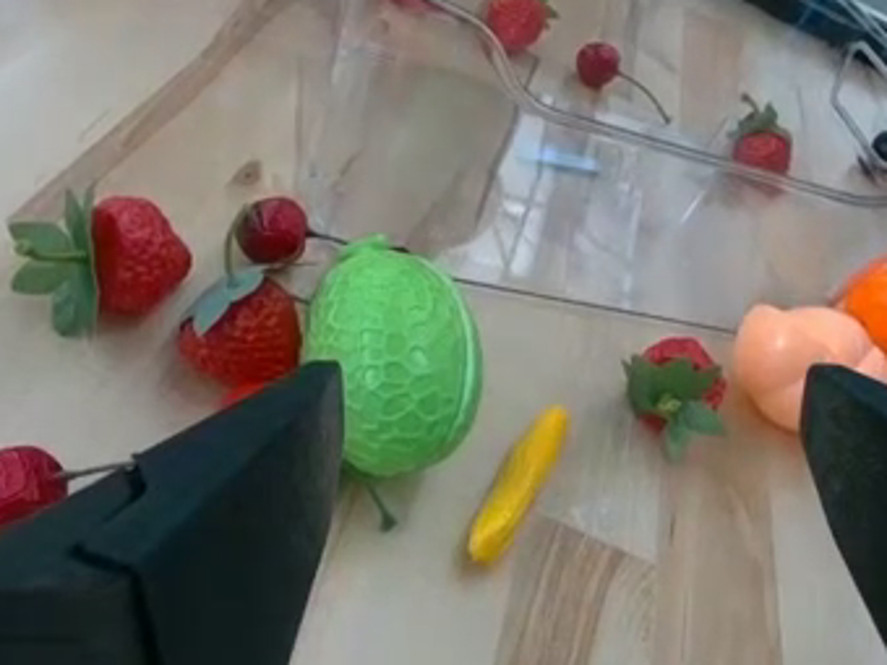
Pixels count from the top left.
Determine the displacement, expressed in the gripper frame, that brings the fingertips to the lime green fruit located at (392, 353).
3.6 cm left; 3.8 cm down; 8.7 cm forward
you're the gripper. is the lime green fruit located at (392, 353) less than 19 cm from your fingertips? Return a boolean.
True
